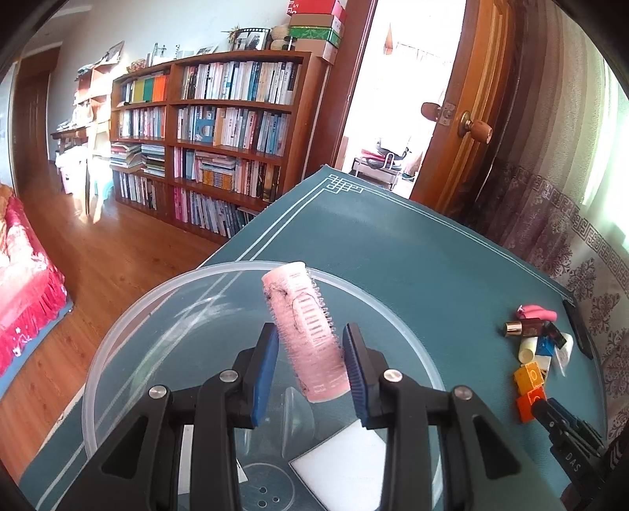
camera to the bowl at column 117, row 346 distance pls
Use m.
About 0.111m
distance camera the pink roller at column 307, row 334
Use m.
About 0.114m
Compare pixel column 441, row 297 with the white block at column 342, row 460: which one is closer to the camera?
The white block at column 342, row 460
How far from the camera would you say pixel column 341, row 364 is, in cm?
About 11.1cm
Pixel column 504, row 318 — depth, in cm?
About 24.5cm
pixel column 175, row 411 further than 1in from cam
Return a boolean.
True
